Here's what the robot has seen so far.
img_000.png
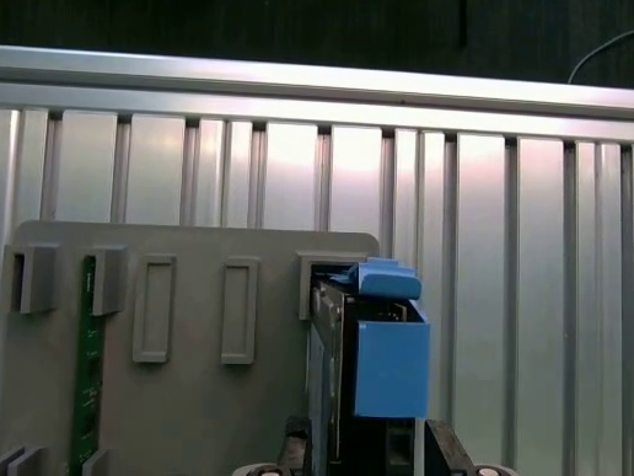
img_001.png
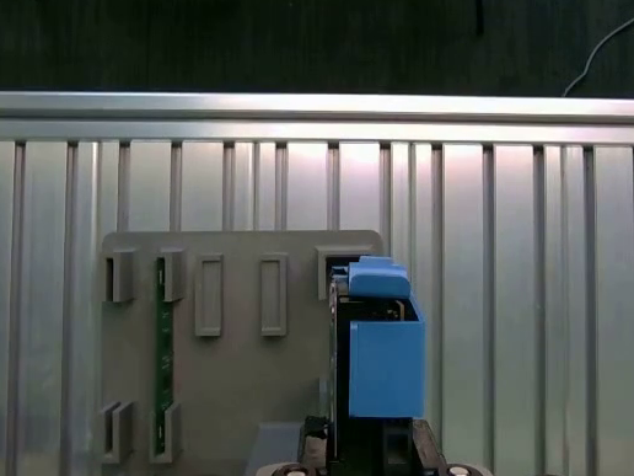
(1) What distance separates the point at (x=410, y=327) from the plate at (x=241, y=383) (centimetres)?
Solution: 26.6
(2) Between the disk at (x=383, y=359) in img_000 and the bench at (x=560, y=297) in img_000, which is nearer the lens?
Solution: disk
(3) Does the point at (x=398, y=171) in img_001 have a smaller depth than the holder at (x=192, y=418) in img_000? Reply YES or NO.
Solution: NO
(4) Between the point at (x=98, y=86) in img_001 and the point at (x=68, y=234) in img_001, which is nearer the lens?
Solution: point at (x=68, y=234) in img_001
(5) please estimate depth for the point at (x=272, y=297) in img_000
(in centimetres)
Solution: 28.0
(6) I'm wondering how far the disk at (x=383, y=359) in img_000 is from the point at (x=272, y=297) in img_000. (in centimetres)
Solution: 15.5
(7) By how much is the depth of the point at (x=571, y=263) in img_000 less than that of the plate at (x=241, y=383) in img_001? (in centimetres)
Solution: 5.5
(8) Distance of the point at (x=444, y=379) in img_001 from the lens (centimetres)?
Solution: 36.5
